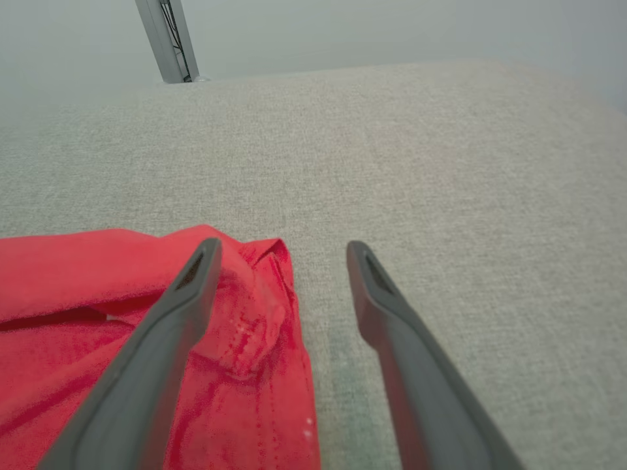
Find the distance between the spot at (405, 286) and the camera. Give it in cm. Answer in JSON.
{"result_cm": 15.5}
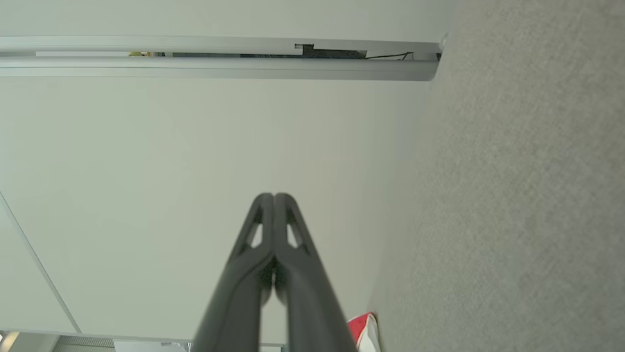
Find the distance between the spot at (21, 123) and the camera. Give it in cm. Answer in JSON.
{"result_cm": 69.5}
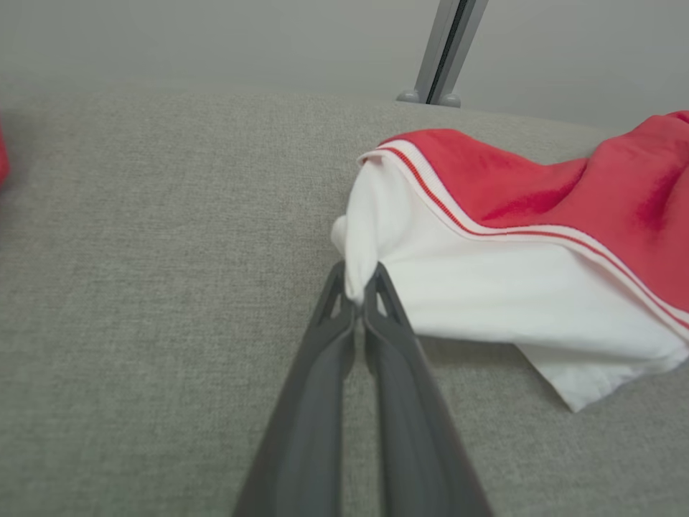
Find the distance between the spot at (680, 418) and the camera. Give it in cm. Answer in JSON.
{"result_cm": 13.0}
